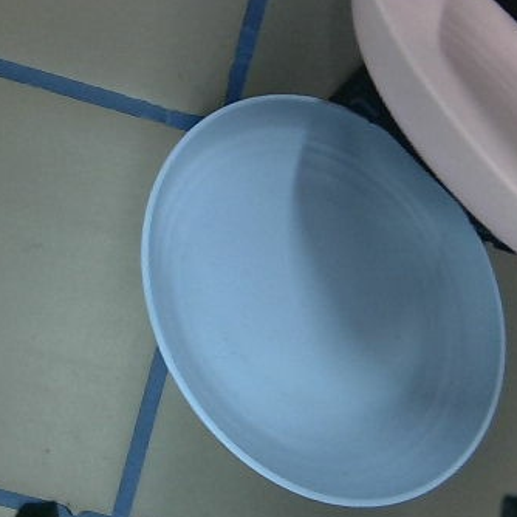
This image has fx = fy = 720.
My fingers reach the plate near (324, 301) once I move 1.6 inches to the right, 0.4 inches up and 8.8 inches forward.
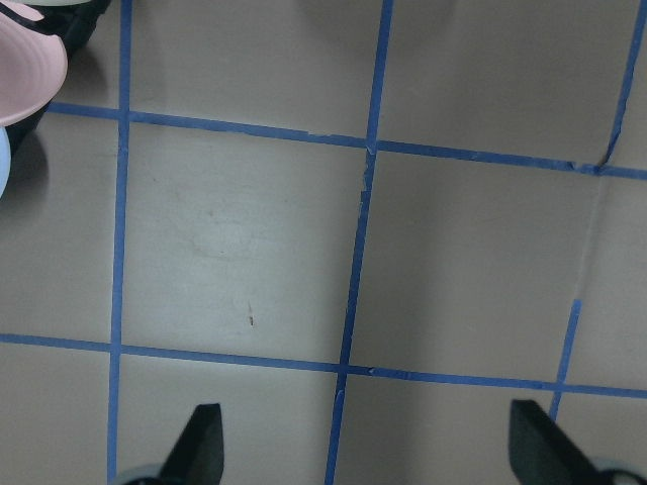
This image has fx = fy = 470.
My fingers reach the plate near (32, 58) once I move 10.5 inches to the left, 7.4 inches up and 10.2 inches forward.
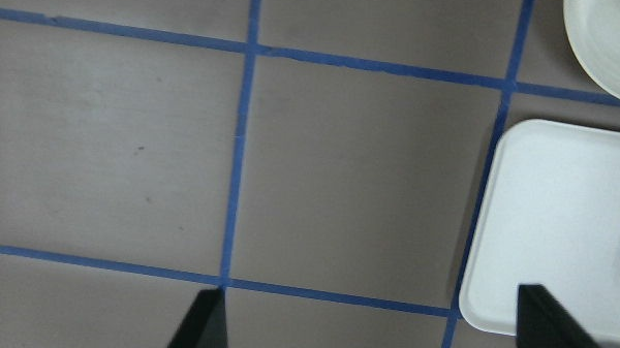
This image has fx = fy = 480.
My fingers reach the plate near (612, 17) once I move 9.1 inches to the right, 4.8 inches up and 10.8 inches forward.
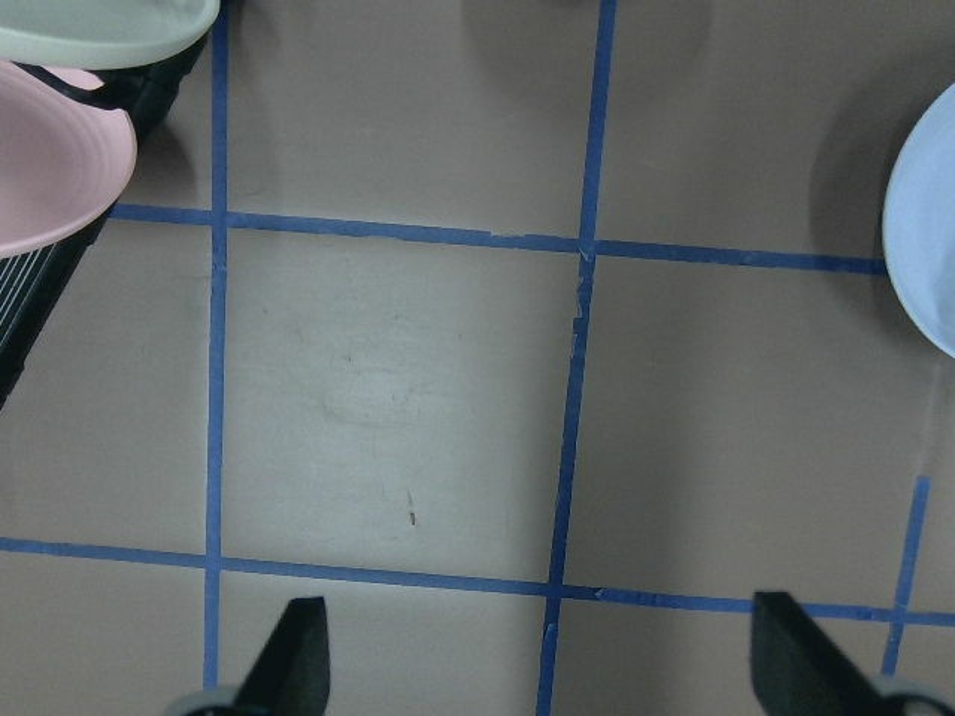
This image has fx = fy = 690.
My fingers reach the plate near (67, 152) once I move 10.2 inches to the left, 6.0 inches up and 10.4 inches forward.
